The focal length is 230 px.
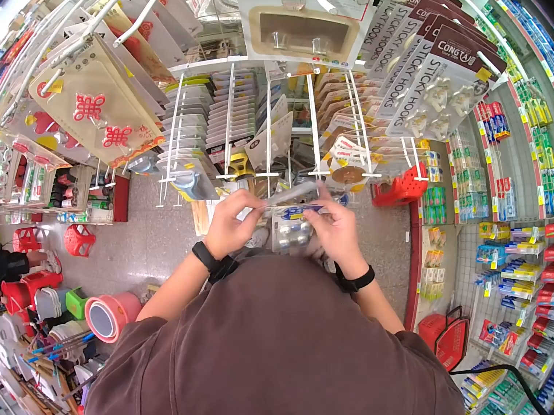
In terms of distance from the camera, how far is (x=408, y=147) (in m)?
0.44

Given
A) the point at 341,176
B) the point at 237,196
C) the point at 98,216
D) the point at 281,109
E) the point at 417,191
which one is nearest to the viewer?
the point at 237,196

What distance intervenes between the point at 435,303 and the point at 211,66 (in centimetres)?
199.1

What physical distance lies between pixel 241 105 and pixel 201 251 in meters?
0.30

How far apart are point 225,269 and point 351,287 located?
237 mm

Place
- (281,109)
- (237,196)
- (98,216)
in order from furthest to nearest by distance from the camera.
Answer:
(98,216), (281,109), (237,196)

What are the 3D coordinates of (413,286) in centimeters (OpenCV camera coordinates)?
(105.2, 59.6, 141.4)

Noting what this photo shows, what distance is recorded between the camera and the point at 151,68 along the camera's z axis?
24.9 cm

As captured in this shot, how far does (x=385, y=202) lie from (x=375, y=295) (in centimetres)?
133.2

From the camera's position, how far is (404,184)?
125.7cm

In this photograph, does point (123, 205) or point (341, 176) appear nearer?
point (341, 176)

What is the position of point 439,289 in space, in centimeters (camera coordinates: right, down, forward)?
(116.8, 57.0, 121.9)

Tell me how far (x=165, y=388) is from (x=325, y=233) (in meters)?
0.32

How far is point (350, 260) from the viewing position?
36.8cm

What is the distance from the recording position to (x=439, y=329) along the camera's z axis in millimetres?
1100

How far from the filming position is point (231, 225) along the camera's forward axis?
1.211 feet

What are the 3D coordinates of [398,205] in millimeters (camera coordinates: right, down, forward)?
(958, -20, 1584)

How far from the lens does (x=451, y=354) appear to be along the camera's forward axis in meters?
1.03

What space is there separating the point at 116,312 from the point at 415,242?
7.525 ft

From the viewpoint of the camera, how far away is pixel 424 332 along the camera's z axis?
3.722ft

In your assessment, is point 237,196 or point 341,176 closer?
point 237,196

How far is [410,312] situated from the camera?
1.38 metres
